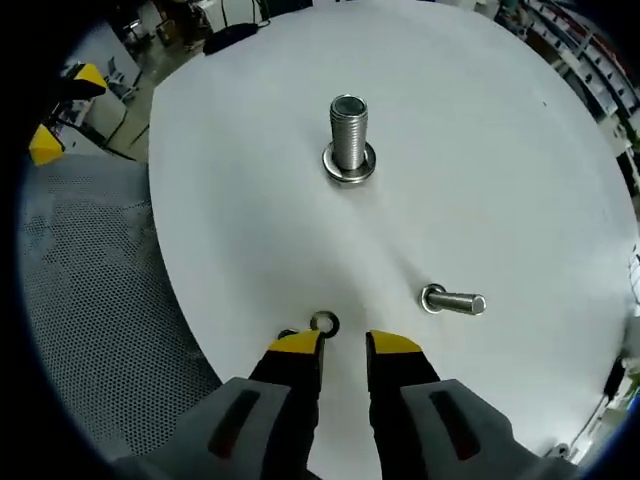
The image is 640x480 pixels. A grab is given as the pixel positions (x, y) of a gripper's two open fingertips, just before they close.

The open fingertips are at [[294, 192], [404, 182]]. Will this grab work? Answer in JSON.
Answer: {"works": false, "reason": "misses"}

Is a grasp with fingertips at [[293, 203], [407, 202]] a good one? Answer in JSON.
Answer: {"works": false, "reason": "misses"}

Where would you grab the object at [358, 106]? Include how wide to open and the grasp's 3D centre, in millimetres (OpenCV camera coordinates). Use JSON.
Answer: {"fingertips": [[313, 142], [384, 144]], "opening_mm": 42, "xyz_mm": [8, -58, 117]}

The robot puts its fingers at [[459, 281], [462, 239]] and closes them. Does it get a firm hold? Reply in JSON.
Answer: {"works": false, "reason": "finger_hits_object"}

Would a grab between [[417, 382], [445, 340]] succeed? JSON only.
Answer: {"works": false, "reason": "misses"}

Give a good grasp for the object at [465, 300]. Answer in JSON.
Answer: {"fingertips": [[446, 328], [457, 272]]}

